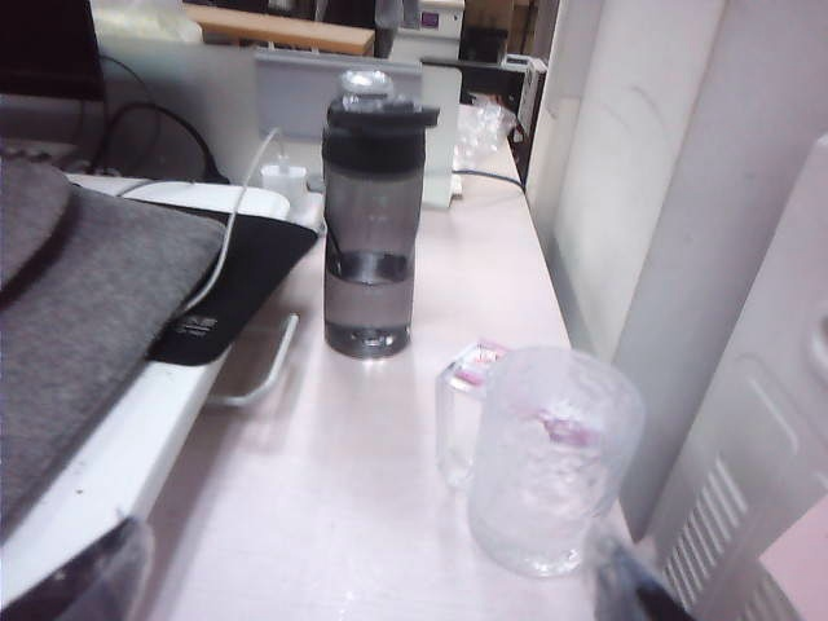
- axial distance tip to the flask: 32.4 cm.
